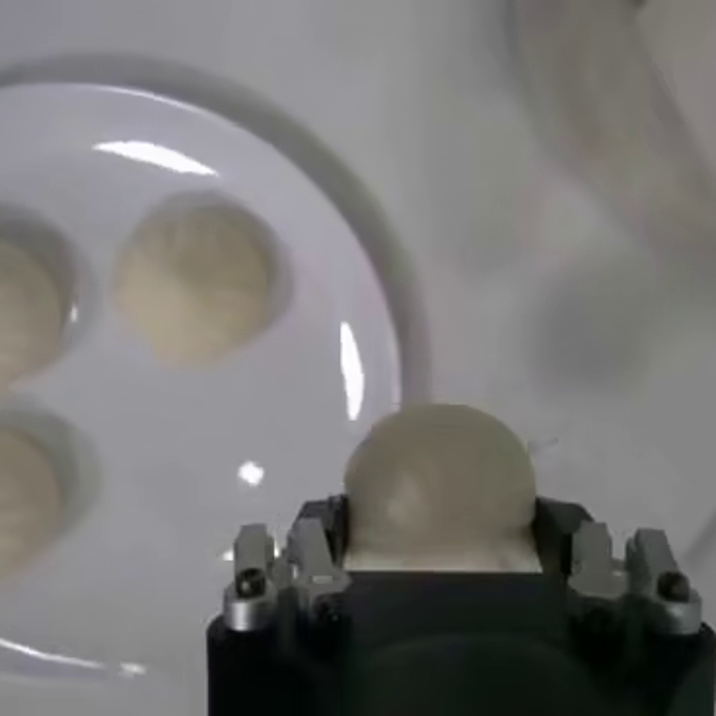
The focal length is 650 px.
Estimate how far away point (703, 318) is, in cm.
44.2
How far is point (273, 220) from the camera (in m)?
0.35
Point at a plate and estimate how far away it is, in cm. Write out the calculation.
Location: (193, 450)
Opposite edges: (90, 86), (90, 676)
Apparent span = 676 − 86 = 590 px
True span ≈ 32.6 cm
Distance = focal length × true span ÷ apparent span = 650 × 32.6 ÷ 590 = 35.9 cm
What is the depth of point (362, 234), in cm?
38.3
